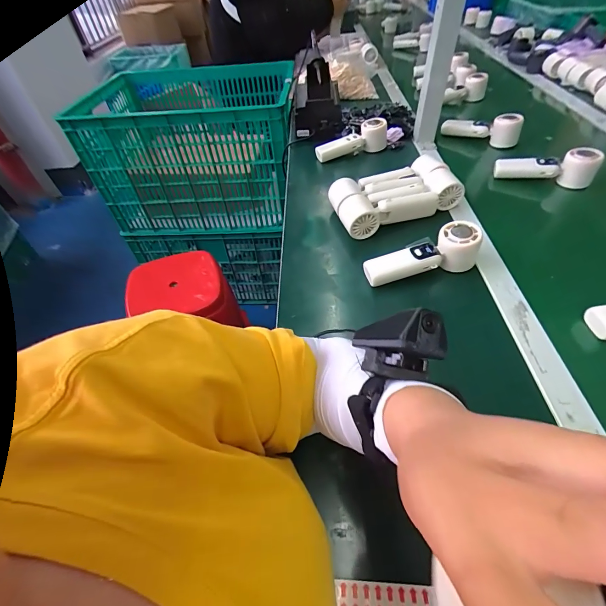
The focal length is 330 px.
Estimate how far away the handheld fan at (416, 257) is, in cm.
49.0
